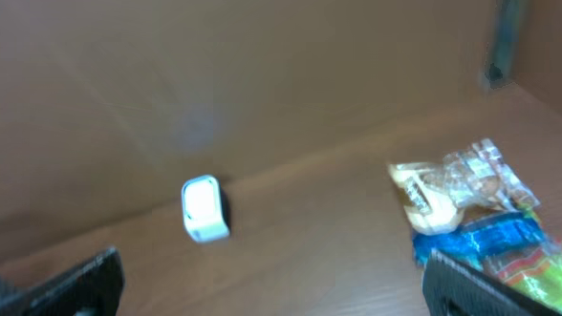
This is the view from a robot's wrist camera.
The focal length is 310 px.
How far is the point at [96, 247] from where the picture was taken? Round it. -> ~83 centimeters
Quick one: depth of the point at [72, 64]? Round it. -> ~57 centimeters
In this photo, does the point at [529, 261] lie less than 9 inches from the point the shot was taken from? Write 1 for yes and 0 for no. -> 0
